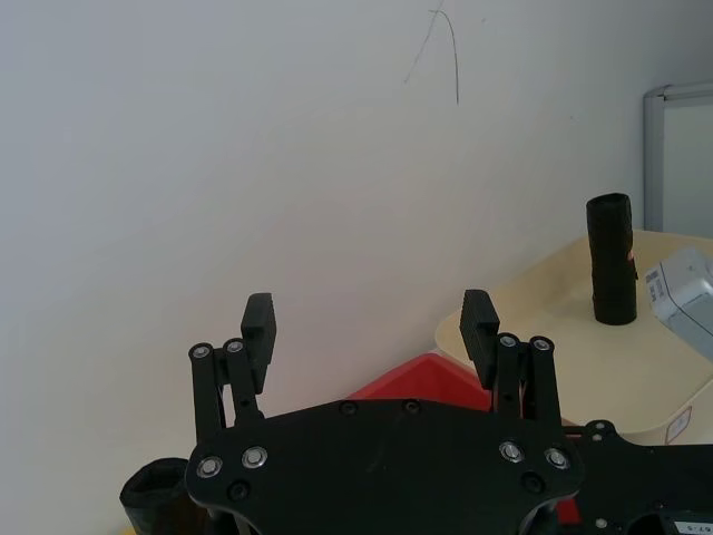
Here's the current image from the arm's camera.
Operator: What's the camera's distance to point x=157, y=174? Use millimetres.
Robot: 369 millimetres
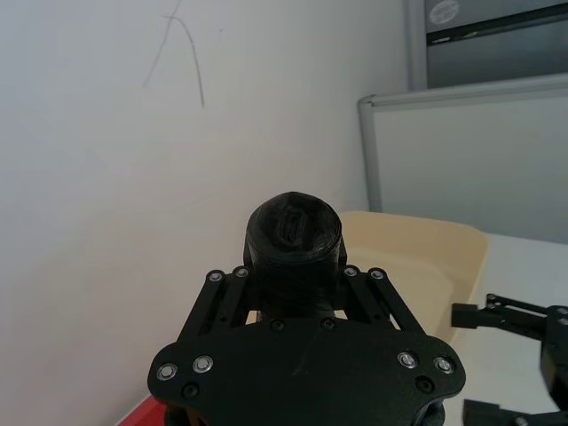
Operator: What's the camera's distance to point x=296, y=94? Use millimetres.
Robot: 544 millimetres
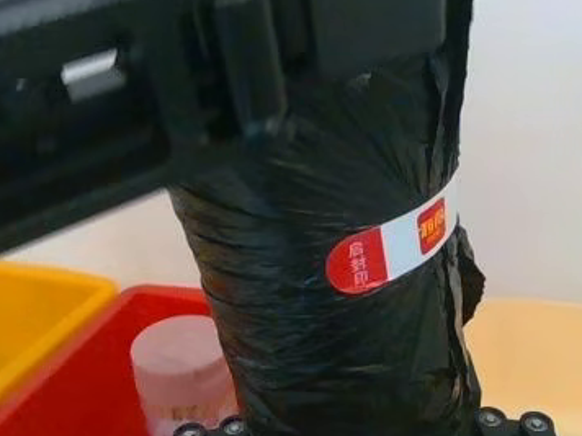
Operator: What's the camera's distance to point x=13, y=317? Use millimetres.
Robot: 435 millimetres
